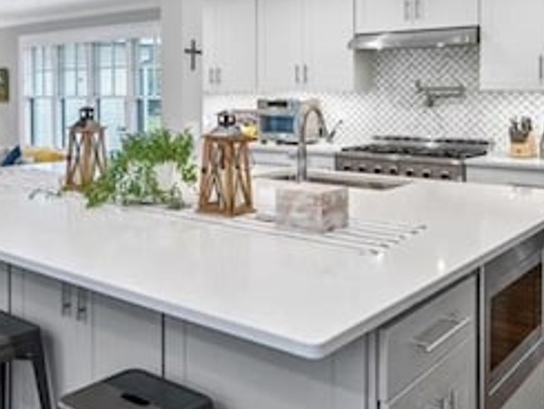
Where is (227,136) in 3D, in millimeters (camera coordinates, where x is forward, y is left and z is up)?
(2558, 164, 241)

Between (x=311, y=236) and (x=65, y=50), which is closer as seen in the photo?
(x=311, y=236)

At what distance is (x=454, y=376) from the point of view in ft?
6.97

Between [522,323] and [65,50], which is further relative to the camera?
[65,50]

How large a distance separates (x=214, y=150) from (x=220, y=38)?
4.21 meters

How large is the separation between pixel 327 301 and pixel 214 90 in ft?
17.4

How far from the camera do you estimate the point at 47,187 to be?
319 centimetres

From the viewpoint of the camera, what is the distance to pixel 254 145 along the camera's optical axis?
257 inches

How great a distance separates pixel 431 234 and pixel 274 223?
481 millimetres

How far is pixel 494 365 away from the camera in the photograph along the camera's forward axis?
2.45 meters

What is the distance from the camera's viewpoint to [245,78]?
652cm

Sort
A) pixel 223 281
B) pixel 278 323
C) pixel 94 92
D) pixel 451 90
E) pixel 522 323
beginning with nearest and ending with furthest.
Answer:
pixel 278 323 → pixel 223 281 → pixel 522 323 → pixel 451 90 → pixel 94 92

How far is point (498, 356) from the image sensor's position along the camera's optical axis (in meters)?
2.49

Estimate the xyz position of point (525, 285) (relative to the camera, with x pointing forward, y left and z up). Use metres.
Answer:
(2.73, -0.83, -0.26)

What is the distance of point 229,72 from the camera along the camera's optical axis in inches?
259

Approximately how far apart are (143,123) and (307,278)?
659 centimetres

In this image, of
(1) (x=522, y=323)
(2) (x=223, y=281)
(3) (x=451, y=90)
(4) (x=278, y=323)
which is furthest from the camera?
(3) (x=451, y=90)

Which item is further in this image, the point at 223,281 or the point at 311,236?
the point at 311,236

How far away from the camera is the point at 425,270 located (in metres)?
1.94

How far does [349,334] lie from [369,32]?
4.68 m

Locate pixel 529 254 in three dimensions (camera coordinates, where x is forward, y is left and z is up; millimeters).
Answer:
(2729, -849, -156)

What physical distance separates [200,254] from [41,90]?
25.6 ft

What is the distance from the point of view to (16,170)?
3.88 meters
